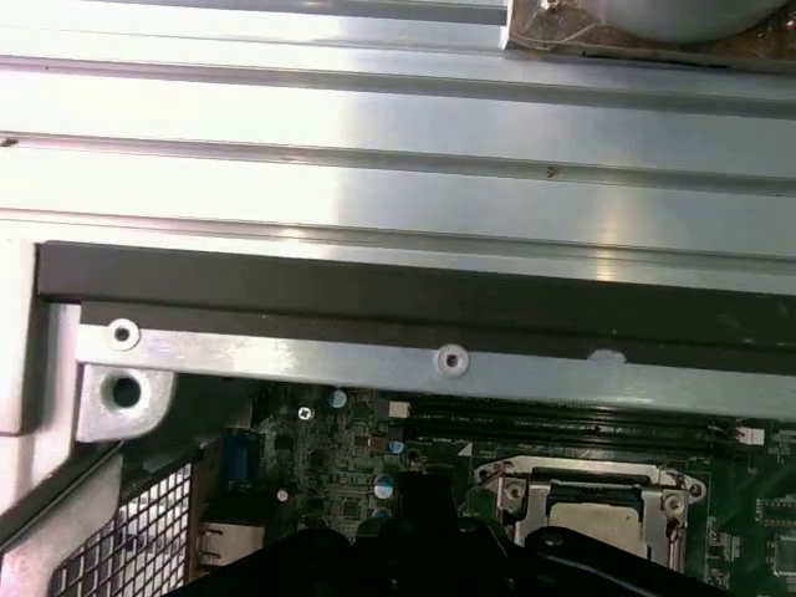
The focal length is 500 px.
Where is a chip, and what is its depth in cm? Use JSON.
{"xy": [595, 520], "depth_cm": 21.0}
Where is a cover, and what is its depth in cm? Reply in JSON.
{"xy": [526, 495], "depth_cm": 21.5}
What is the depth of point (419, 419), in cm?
21.8
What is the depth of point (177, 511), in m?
0.175
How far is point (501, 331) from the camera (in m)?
0.073
